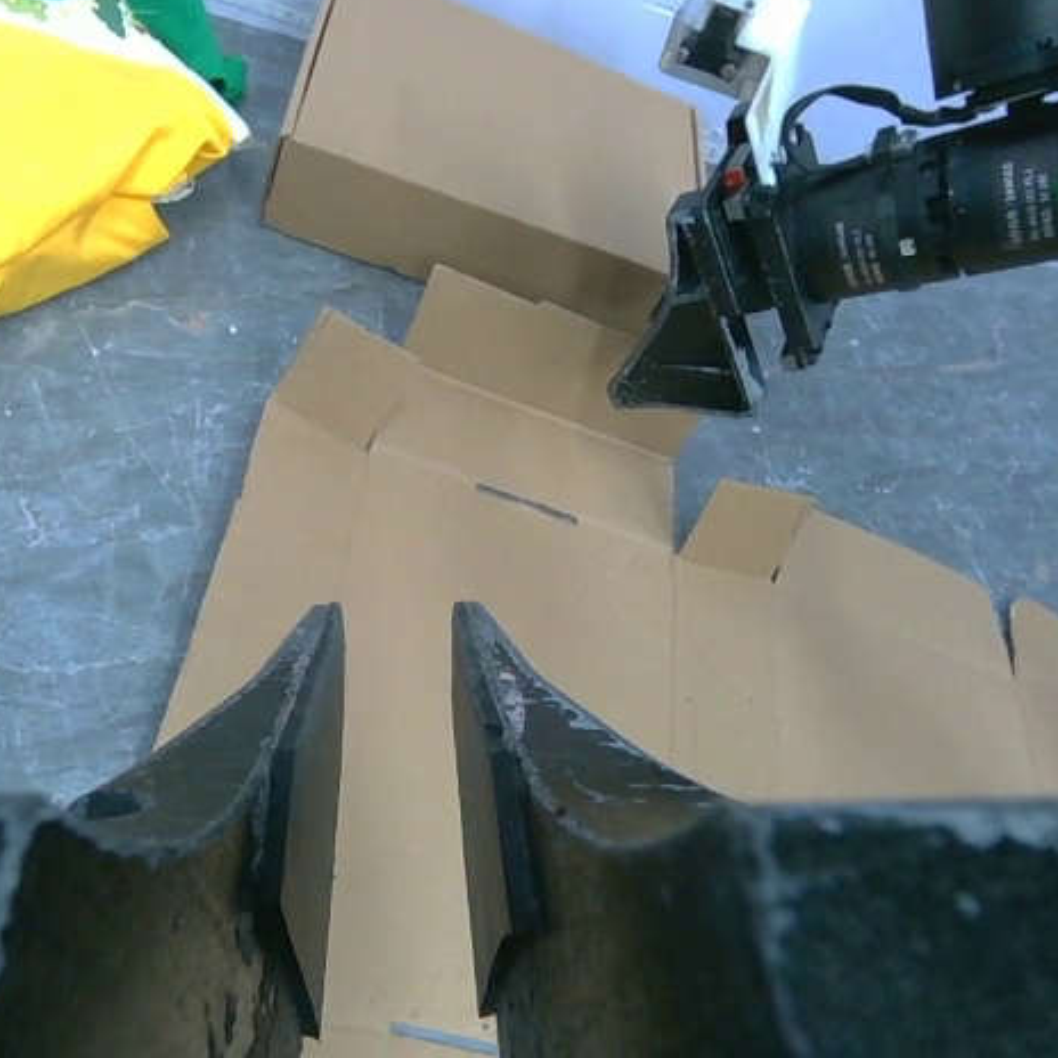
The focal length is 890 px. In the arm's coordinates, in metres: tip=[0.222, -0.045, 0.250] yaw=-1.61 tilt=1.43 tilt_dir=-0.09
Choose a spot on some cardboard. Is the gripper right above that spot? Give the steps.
Cardboard: pixel (790, 657)
Going straight down, the gripper lands at: (190, 863)
Error right in the picture ≈ 0.313 m
Error up in the picture ≈ 0.119 m
Picture right, in the arm's axes = (cos(yaw), sin(yaw)) = (cos(-1.61), sin(-1.61)) = (-0.039, -0.999)
Picture up, in the arm's axes = (-sin(yaw), cos(yaw)) = (0.999, -0.039)
Move = error right × picture right + error up × picture up = 0.313 × (-0.039, -0.999) + 0.119 × (0.999, -0.039) = (0.107, -0.317) m
Goal = tip + move = (0.222, -0.045) + (0.107, -0.317) = (0.329, -0.362) m
Length of the move = √(0.107² + (-0.317)²) = 0.335 m
Lined up (within 0.02 m)? 0.335 ≥ 0.02, so no
